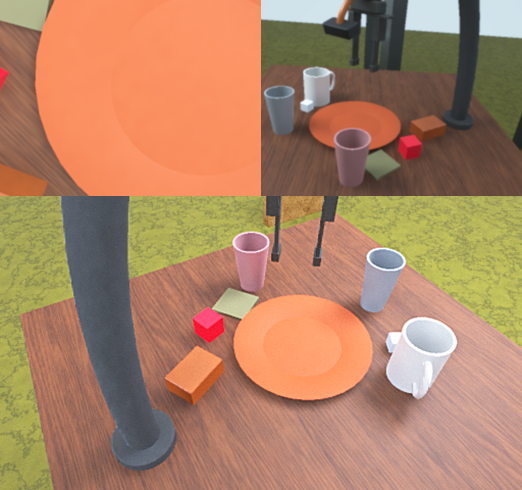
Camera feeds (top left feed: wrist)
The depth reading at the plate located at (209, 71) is 0.272 m.
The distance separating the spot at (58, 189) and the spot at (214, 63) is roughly 0.164 m.
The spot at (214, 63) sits 0.269 m from the camera.
